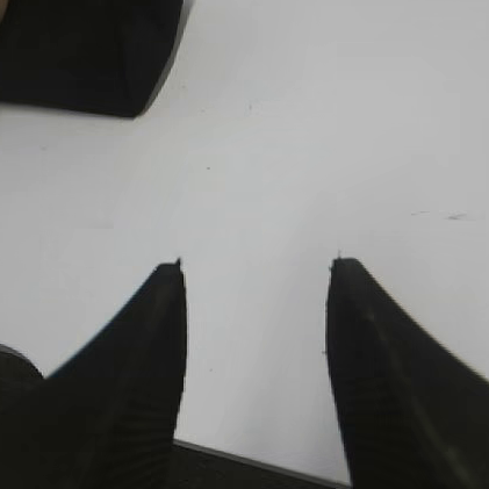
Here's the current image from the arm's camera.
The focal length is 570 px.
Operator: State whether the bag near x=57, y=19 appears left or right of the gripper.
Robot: Left.
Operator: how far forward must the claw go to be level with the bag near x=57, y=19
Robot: 28.4 cm.
